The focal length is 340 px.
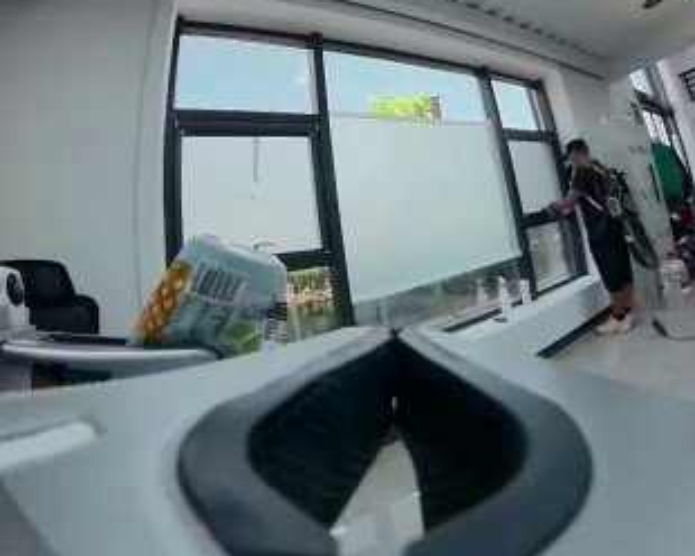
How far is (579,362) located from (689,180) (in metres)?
3.473

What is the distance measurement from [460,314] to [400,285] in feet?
1.908

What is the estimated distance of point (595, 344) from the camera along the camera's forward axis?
7.541 feet

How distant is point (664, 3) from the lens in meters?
1.675

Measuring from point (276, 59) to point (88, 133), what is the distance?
1224 millimetres

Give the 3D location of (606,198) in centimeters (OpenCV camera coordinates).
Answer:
(203.8, -50.5, 218.6)

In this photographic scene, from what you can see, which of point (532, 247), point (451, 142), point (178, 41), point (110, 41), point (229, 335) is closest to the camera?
point (229, 335)

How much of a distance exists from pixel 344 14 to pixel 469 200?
167.6 centimetres

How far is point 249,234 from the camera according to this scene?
187.8cm

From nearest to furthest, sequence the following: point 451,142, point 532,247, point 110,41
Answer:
point 110,41 → point 451,142 → point 532,247

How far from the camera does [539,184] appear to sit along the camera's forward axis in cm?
284.3

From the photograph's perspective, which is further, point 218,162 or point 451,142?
point 451,142

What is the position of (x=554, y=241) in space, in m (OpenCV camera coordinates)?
(1.999, -0.260, 2.958)

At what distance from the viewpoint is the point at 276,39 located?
6.041 ft

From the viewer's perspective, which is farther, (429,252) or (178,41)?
(429,252)

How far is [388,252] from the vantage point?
88.15 inches

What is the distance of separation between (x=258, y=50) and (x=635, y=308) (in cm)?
360.1

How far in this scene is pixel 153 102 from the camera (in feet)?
4.542

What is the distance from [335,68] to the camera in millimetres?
2057

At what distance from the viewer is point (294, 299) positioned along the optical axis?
6.623 feet

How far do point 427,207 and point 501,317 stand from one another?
3.293ft

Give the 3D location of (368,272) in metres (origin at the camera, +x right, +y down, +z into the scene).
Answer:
(0.132, -0.032, 2.187)

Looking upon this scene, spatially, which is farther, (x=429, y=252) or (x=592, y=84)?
(x=592, y=84)
